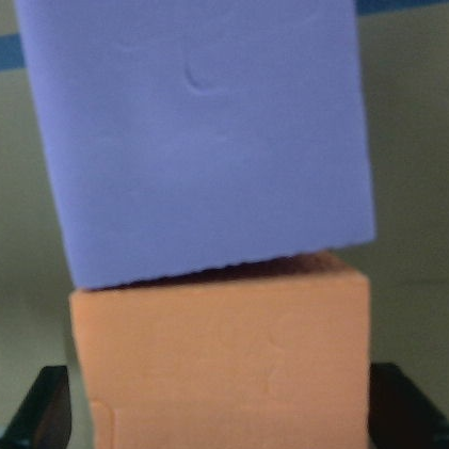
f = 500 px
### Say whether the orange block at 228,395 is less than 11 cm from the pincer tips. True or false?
True

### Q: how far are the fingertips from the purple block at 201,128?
9.3 cm

